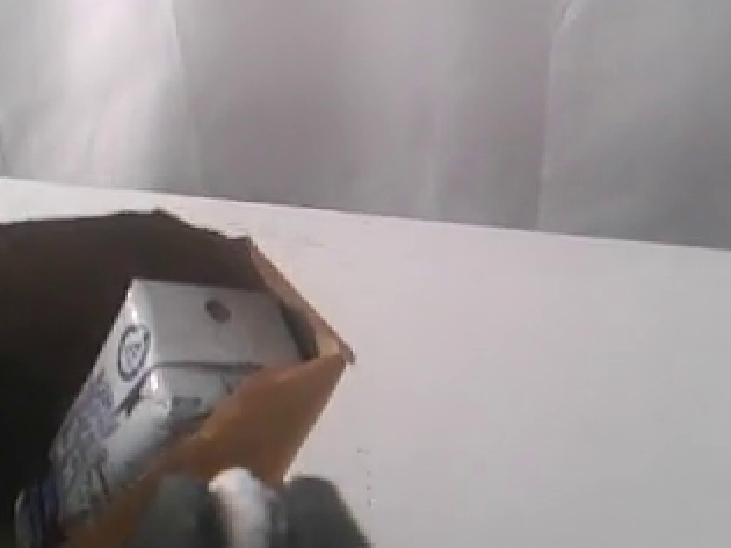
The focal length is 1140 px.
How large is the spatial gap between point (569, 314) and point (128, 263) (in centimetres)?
40.3

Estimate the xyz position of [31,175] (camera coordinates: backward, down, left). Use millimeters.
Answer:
(-894, -79, 267)

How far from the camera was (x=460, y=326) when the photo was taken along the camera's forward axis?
2.138ft

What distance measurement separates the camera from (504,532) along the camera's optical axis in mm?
547

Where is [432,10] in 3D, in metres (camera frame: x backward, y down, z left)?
(-0.729, -0.166, -0.041)

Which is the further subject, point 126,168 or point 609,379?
point 126,168

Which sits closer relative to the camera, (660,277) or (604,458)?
(604,458)

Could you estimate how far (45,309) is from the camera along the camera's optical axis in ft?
1.031

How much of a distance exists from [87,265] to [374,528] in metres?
0.287

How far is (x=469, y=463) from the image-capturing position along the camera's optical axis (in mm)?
578

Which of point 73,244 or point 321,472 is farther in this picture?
point 321,472

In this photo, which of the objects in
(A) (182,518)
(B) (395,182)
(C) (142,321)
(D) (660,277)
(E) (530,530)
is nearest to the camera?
(A) (182,518)

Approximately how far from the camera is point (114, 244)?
295 millimetres

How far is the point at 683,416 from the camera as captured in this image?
0.603 meters

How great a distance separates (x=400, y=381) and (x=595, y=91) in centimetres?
25.1

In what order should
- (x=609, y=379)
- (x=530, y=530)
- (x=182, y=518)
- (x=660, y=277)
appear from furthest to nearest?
(x=660, y=277)
(x=609, y=379)
(x=530, y=530)
(x=182, y=518)

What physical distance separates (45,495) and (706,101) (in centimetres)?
54.7

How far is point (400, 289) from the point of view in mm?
675

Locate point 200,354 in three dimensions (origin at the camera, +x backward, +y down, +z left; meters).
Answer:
(-0.279, 0.020, 0.040)

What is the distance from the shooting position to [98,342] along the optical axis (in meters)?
0.324

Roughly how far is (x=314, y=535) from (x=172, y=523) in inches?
0.52

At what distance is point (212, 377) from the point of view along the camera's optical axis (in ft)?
0.906

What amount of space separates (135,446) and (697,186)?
23.00 inches
